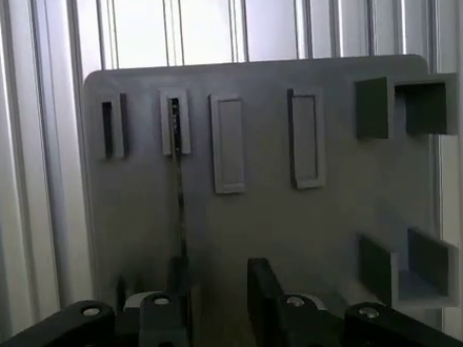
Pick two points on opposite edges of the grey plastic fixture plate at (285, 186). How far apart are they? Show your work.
Physical size ≈ 21.3 cm
Edge pixels: (89, 229), (432, 211)
Apparent size = √((432 - 89)² + (229 - 211)²) = 343 px
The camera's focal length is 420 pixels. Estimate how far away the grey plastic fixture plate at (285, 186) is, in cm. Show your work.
Distance = focal length · physical size / apparent size = 420 · 21.3 / 343 = 26.1 cm
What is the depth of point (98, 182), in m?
0.247
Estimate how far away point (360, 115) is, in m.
0.244
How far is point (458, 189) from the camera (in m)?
0.265
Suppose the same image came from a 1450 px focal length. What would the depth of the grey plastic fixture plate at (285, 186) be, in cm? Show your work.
Distance = focal length · physical size / apparent size = 1450 · 21.3 / 343 = 90.0 cm
